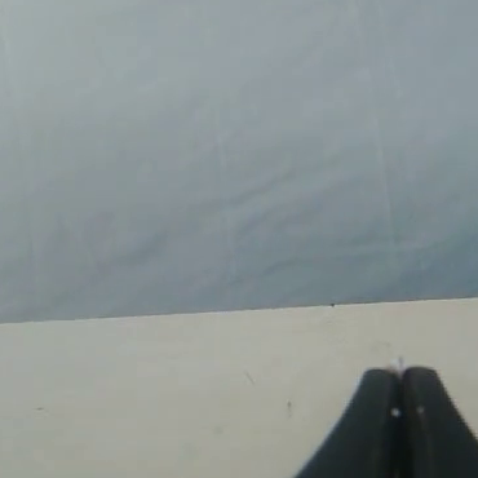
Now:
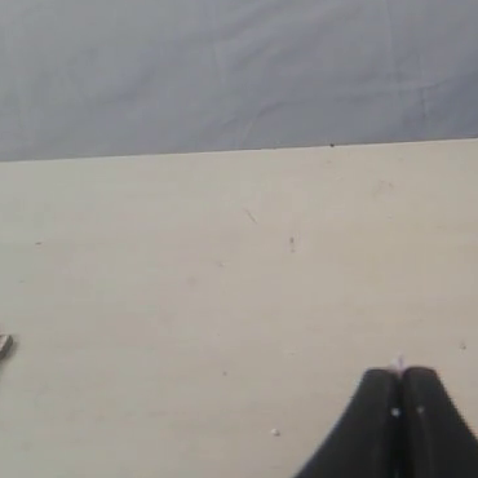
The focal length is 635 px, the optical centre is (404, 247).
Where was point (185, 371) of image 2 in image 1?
out of view
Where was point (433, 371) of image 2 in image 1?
on the gripper
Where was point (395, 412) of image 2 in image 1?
on the gripper
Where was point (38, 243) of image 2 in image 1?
[39, 408]
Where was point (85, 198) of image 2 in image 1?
[90, 361]
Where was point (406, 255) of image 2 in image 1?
hidden
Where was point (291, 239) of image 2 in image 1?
[289, 403]
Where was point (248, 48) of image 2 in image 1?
[256, 214]
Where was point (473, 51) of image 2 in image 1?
[465, 217]
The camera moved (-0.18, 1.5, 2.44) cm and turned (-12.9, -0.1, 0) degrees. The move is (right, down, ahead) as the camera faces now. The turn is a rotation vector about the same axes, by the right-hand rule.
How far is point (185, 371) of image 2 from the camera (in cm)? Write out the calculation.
Match in image 1: out of view, so can't triangulate
Estimated depth: about 39.9 cm
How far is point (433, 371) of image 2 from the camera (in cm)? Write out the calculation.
Match in image 1: it moves with the camera, so can't triangulate
Estimated depth: about 39.1 cm
